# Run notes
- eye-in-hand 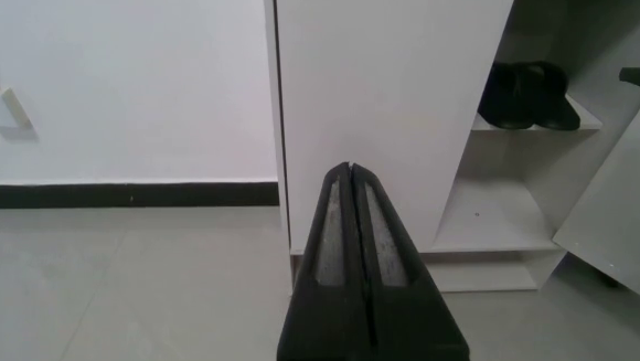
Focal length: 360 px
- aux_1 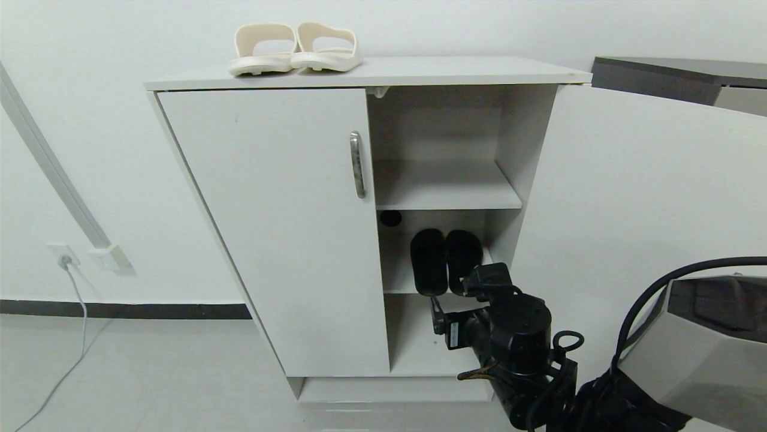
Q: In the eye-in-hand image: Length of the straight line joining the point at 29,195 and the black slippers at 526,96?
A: approximately 1140 mm
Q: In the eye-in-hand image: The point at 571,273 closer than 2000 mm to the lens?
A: yes
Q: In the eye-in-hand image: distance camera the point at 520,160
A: approximately 828 mm
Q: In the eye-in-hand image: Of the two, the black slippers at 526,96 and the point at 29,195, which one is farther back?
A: the point at 29,195
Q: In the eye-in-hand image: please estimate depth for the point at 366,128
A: approximately 497 mm
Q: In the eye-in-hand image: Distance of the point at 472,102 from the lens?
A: approximately 480 mm
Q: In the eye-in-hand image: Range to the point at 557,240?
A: approximately 665 mm
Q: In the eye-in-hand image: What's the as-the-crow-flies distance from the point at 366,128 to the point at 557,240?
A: approximately 459 mm
